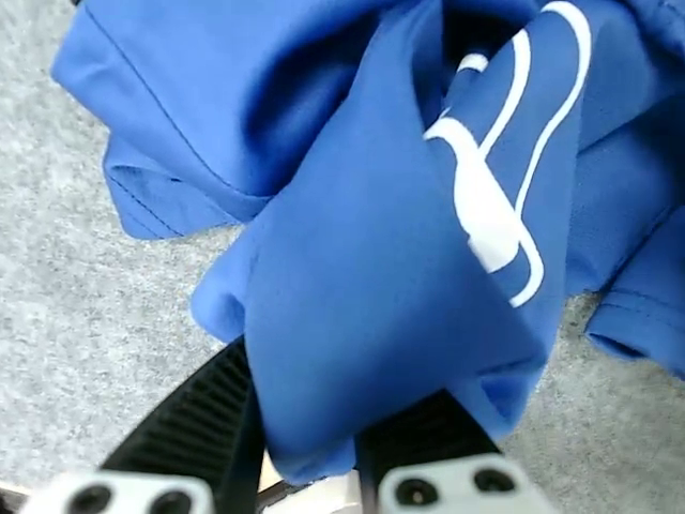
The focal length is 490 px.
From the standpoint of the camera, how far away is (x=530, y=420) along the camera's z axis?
0.668 feet

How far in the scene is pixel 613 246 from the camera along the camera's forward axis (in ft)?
0.533

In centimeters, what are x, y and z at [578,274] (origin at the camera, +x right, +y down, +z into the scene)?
(8.4, 0.8, 16.7)

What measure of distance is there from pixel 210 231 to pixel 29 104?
2.58 inches

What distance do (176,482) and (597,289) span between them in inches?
6.11

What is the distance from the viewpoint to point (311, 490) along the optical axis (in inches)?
8.45

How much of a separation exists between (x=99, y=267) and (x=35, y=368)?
5.7 cm

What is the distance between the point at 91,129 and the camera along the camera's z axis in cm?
15.3

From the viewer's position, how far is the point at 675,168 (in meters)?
0.151

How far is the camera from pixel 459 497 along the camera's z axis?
0.072 metres

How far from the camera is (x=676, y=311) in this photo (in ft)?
0.508

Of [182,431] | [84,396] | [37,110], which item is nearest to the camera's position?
[182,431]

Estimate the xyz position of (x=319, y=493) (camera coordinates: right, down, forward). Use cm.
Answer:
(-0.5, 10.7, 21.5)

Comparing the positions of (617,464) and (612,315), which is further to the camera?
(617,464)

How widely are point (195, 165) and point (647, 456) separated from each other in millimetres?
229

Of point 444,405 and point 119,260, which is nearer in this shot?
point 444,405

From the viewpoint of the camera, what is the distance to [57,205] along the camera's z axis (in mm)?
162

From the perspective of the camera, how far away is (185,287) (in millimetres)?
174

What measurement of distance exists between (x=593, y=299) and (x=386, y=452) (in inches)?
5.07

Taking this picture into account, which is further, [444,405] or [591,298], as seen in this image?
[591,298]

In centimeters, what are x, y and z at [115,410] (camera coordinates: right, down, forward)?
(-8.8, 6.6, 20.0)

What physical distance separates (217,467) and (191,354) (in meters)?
0.113

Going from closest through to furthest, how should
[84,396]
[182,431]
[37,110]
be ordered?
[182,431], [37,110], [84,396]
